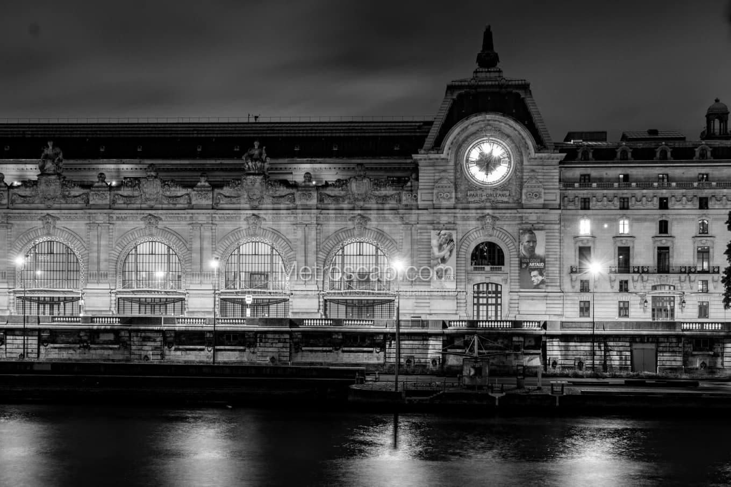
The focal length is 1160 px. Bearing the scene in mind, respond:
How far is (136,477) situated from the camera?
62.6 metres

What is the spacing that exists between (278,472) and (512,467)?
42.6 ft

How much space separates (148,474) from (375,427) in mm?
17917

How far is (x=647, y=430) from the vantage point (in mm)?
75625

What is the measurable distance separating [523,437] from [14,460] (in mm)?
30581

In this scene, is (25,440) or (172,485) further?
(25,440)

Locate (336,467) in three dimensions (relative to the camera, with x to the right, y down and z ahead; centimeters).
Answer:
(-162, 1246, 6456)

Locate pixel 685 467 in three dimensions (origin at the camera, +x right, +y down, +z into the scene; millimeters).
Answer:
(17771, 12495, 64750)

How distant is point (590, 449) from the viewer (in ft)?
228

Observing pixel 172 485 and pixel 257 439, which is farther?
pixel 257 439

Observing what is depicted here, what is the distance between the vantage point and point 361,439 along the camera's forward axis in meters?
72.1

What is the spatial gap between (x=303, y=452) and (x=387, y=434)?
7.41m

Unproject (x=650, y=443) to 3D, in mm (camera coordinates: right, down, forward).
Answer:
(17462, 12268, 71438)

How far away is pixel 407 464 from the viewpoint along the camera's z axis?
65.4 m

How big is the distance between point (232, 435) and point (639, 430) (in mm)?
26238

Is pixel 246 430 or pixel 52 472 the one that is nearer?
pixel 52 472

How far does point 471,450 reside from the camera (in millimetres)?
68875

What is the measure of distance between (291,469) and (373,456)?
5.49m

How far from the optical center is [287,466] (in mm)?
64938

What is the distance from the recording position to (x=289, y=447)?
229 ft

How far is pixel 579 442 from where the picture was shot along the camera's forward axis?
71.6 meters
